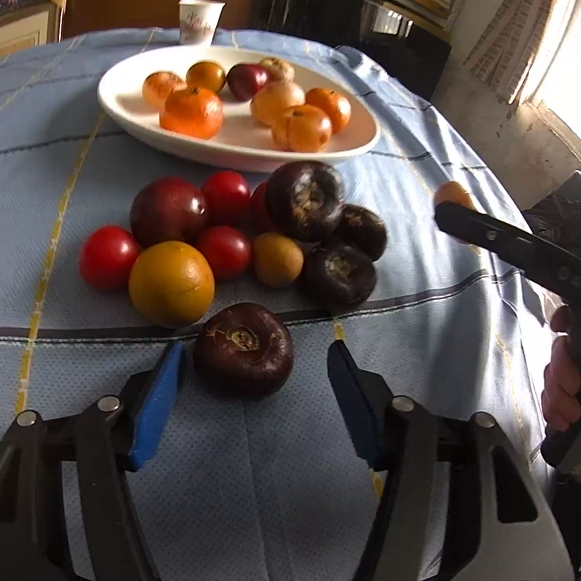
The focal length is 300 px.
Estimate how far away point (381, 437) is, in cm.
6.2
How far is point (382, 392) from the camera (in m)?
0.08
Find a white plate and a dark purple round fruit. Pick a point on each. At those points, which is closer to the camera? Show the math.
White plate: at (240, 137), depth ≈ 21.3 cm
Dark purple round fruit: at (243, 348), depth ≈ 11.4 cm
Compare the depths: 11.4 < 21.3
Closer to the camera: dark purple round fruit
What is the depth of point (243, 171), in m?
0.20
